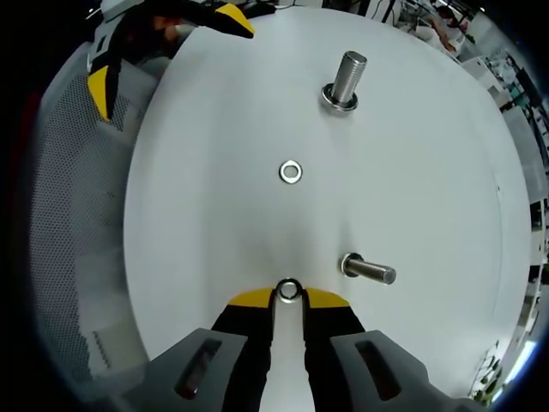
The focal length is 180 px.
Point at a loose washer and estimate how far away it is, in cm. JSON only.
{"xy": [291, 172], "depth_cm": 14.5}
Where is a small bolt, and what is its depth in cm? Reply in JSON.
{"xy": [368, 270], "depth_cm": 9.4}
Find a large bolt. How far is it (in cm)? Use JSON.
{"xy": [343, 81], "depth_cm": 11.7}
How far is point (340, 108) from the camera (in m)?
0.14
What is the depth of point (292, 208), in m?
0.14
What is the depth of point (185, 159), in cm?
14.8
